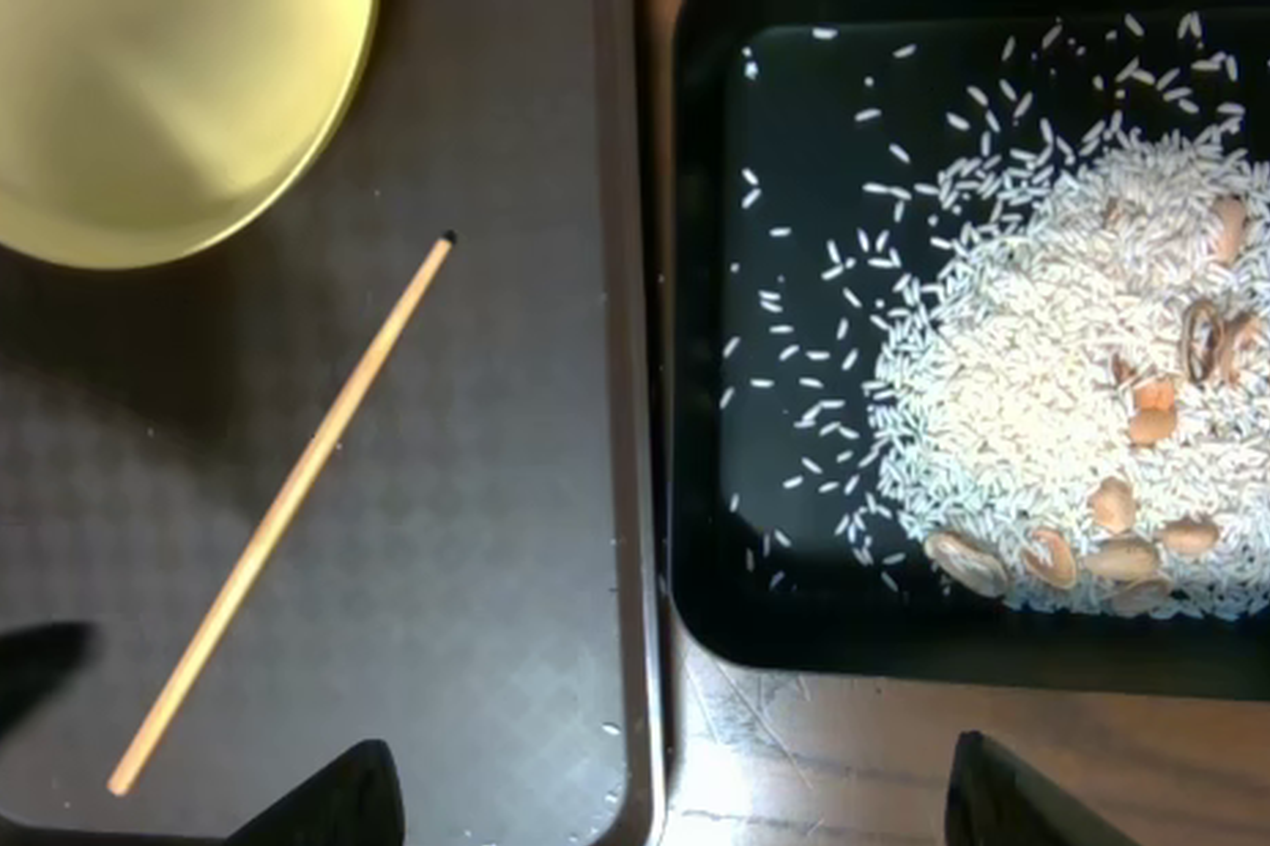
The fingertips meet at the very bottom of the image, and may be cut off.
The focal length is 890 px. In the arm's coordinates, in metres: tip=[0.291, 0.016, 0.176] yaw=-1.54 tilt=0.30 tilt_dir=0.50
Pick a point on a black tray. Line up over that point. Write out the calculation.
Black tray: at (78, 401)
Going straight down, the gripper lands at: (744, 507)
Offset right in the picture ≈ -0.229 m
Offset up in the picture ≈ 0.030 m
Picture right, in the arm's axes = (cos(yaw), sin(yaw)) = (cos(-1.54), sin(-1.54)) = (0.031, -1.000)
Picture up, in the arm's axes = (-sin(yaw), cos(yaw)) = (1.000, 0.031)
Move = offset right × picture right + offset up × picture up = -0.229 × (0.031, -1.000) + 0.030 × (1.000, 0.031) = (0.023, 0.230) m
New position = tip + move = (0.291, 0.016) + (0.023, 0.230) = (0.314, 0.246) m
Distance to move = √(0.023² + 0.230²) = 0.231 m
Lined up before the move (within 0.02 m)? 0.231 ≥ 0.02, so no
